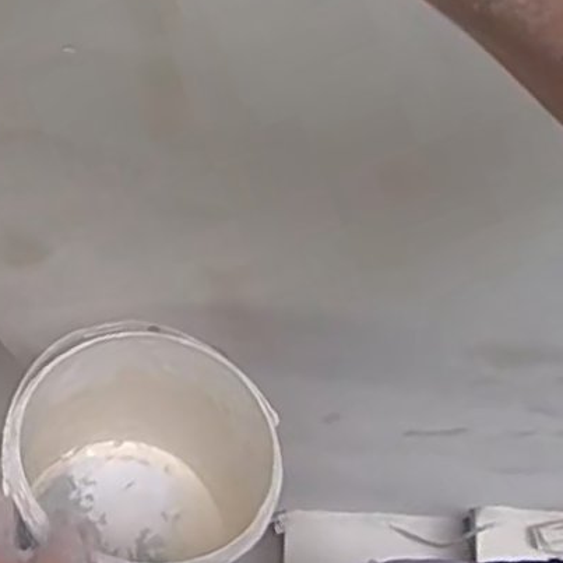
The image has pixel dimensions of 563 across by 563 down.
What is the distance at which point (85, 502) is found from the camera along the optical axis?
0.779m

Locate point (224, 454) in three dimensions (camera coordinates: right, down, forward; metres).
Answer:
(-0.048, 0.143, 0.767)

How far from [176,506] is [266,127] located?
0.413m

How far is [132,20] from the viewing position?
389mm

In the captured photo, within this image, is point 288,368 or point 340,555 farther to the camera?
point 340,555

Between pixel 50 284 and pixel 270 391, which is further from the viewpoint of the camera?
pixel 270 391

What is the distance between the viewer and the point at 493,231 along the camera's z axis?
25.22 inches

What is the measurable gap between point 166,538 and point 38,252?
28.9cm

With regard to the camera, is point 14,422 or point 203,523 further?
point 203,523

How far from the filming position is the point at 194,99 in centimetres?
45.0

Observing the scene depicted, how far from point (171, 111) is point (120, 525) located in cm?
43.5

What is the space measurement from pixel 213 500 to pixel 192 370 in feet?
0.523

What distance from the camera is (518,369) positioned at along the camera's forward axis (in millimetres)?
810

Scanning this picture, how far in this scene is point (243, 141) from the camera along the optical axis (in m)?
0.497

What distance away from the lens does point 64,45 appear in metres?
0.408

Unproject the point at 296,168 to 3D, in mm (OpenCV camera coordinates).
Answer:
(9, -66, 544)

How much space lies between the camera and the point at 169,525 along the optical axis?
2.579ft

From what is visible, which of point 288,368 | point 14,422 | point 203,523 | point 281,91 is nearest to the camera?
point 281,91

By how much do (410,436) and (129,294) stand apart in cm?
47.2

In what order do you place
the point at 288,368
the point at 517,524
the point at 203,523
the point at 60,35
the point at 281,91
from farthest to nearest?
the point at 517,524
the point at 288,368
the point at 203,523
the point at 281,91
the point at 60,35

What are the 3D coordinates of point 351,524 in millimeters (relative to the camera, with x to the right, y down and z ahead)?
(113, 399, 1547)

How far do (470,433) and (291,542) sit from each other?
1.959 ft

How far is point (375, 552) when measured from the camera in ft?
5.051
